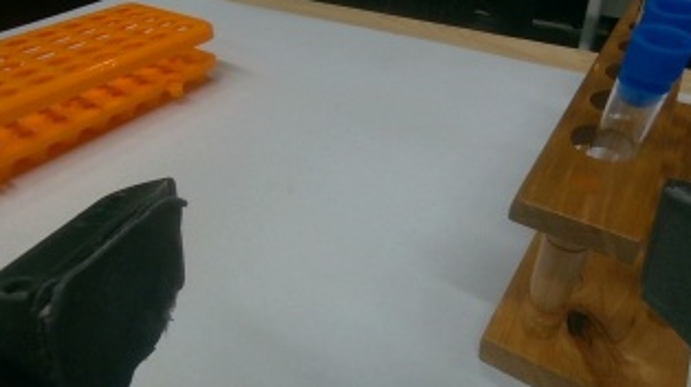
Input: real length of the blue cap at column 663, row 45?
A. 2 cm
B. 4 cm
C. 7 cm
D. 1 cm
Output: A
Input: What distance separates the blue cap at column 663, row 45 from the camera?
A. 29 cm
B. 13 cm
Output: B
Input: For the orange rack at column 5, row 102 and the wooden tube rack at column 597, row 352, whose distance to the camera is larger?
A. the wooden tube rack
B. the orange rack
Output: B
